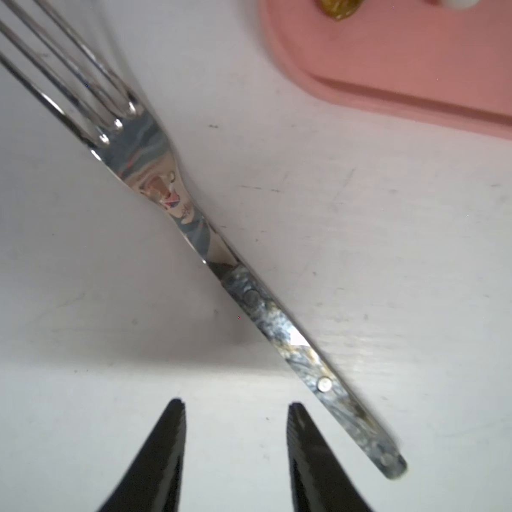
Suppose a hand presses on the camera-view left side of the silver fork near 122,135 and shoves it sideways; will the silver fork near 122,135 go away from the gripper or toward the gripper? Toward the gripper.
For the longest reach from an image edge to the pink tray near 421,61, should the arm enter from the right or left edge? Left.
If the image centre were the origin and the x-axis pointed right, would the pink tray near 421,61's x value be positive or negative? Positive.
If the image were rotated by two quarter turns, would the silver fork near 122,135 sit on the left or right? Right.
